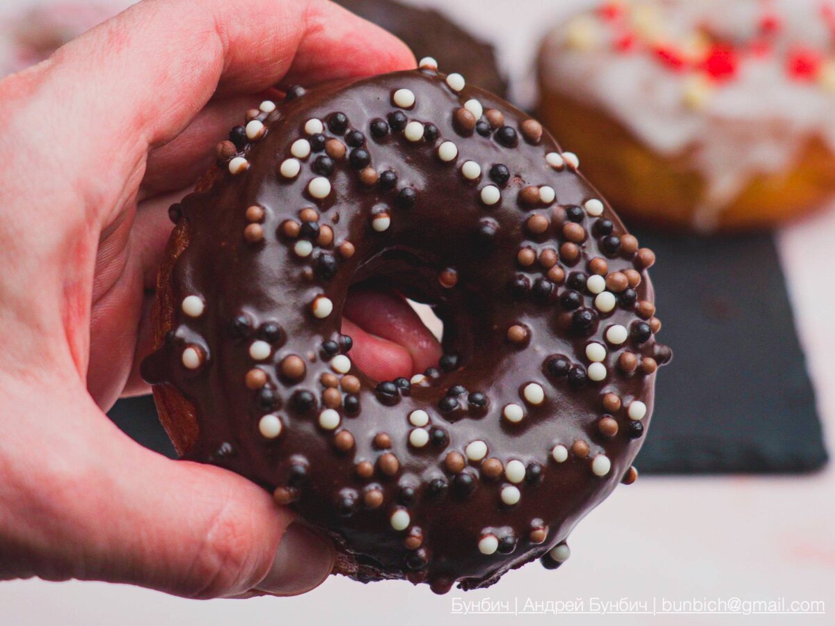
Question: Straight-line distance, the point at <32, 152> to the chocolate glazed donut seen at <435, 247>?
Options: 11 cm | 7 cm
Answer: 7 cm

Question: Straight-line distance, the point at <32, 237> to the point at <92, 78>, in centimetres? Round it.
Answer: 3 cm

Question: Need to know the nearer one: the point at <32, 237> or the chocolate glazed donut seen at <435, 247>.
Options: the chocolate glazed donut seen at <435, 247> | the point at <32, 237>
Answer: the point at <32, 237>

Question: What's the camera's distance to the point at <32, 152>?
Options: 6 cm | 3 cm | 12 cm | 21 cm
Answer: 21 cm

Question: Find the distance between the point at <92, 78> and the camera.
Options: 45 cm | 22 cm | 32 cm
Answer: 22 cm

Question: What depth does the camera see the point at <353, 426> at?
Options: 23 cm | 44 cm
Answer: 23 cm

